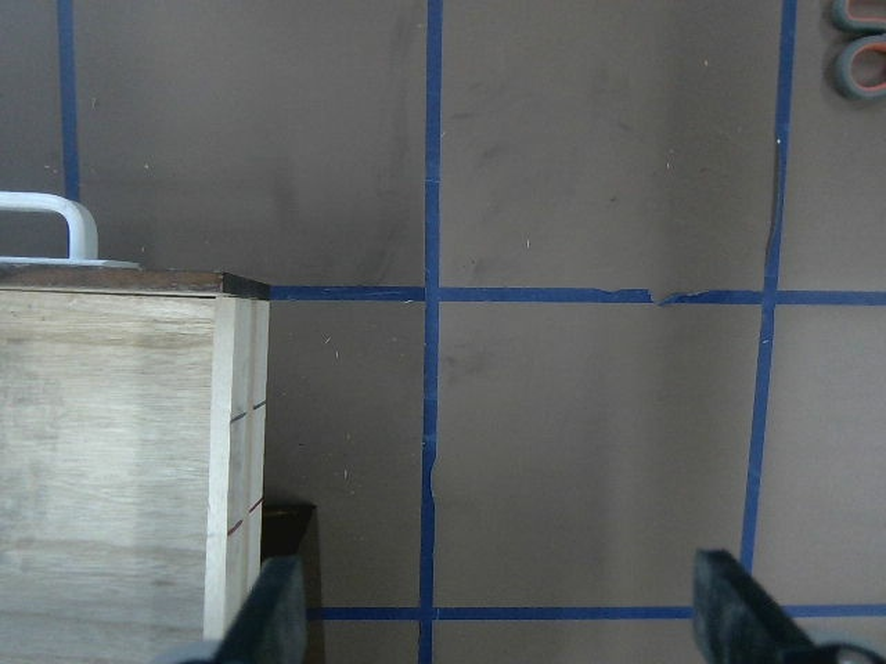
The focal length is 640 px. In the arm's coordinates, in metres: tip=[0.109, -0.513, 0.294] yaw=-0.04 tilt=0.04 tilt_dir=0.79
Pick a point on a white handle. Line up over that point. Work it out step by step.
White handle: at (80, 224)
Going straight down, the gripper lands at: (454, 386)
Offset right in the image ~ -0.175 m
Offset up in the image ~ 0.103 m
Image right, in the arm's axes = (cos(yaw), sin(yaw)) = (cos(-0.04), sin(-0.04)) = (0.999, -0.040)
Image up, in the arm's axes = (-sin(yaw), cos(yaw)) = (0.040, 0.999)
Move = offset right * image right + offset up * image up = -0.175 * (0.999, -0.040) + 0.103 * (0.040, 0.999) = (-0.171, 0.110) m
Goal = tip + move = (0.109, -0.513) + (-0.171, 0.110) = (-0.062, -0.403) m
Distance to move = sqrt((-0.171)**2 + 0.110**2) = 0.203 m
Lined up already (within 0.02 m)? 0.203 >= 0.02, so no
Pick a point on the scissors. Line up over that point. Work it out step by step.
Scissors: at (853, 89)
Going straight down, the gripper lands at: (454, 386)
Offset right in the image ~ 0.268 m
Offset up in the image ~ 0.196 m
Image right, in the arm's axes = (cos(yaw), sin(yaw)) = (cos(-0.04), sin(-0.04)) = (0.999, -0.040)
Image up, in the arm's axes = (-sin(yaw), cos(yaw)) = (0.040, 0.999)
Move = offset right * image right + offset up * image up = 0.268 * (0.999, -0.040) + 0.196 * (0.040, 0.999) = (0.276, 0.185) m
Goal = tip + move = (0.109, -0.513) + (0.276, 0.185) = (0.385, -0.328) m
Distance to move = sqrt(0.276**2 + 0.185**2) = 0.332 m
Lined up already (within 0.02 m)? 0.332 >= 0.02, so no
